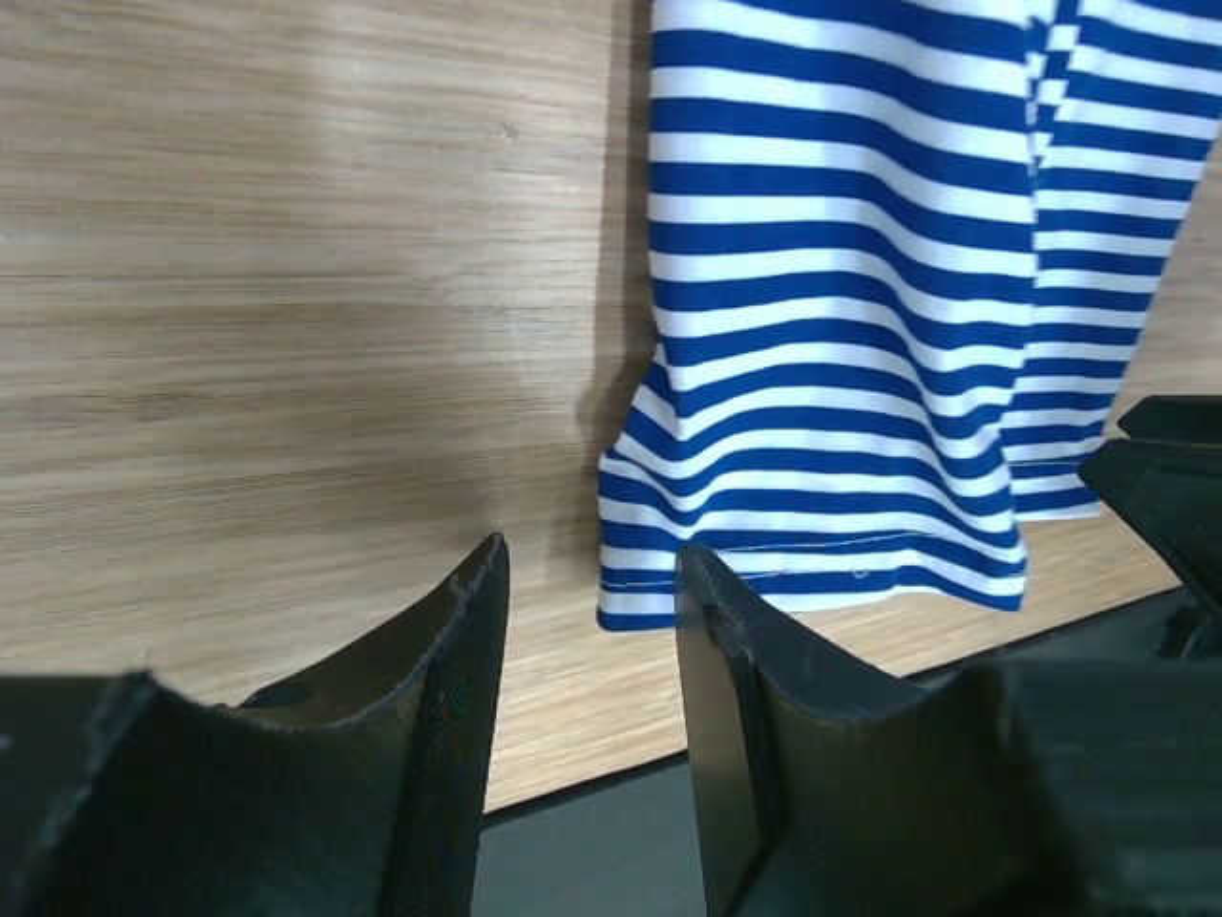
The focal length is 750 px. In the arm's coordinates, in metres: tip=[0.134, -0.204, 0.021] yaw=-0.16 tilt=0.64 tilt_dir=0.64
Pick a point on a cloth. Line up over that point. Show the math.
Cloth: at (919, 201)
Going straight down, the gripper lands at: (566, 523)
Error right in the image ≈ 0.055 m
Error up in the image ≈ 0.066 m
Image right, in the arm's axes = (cos(yaw), sin(yaw)) = (cos(-0.16), sin(-0.16)) = (0.987, -0.159)
Image up, in the arm's axes = (-sin(yaw), cos(yaw)) = (0.159, 0.987)
Move = error right * image right + error up * image up = 0.055 * (0.987, -0.159) + 0.066 * (0.159, 0.987) = (0.065, 0.056) m
New position = tip + move = (0.134, -0.204) + (0.065, 0.056) = (0.199, -0.148) m
Length of the move = sqrt(0.065^2 + 0.056^2) = 0.086 m
Lined up before moving (within 0.02 m)? 0.086 >= 0.02, so no
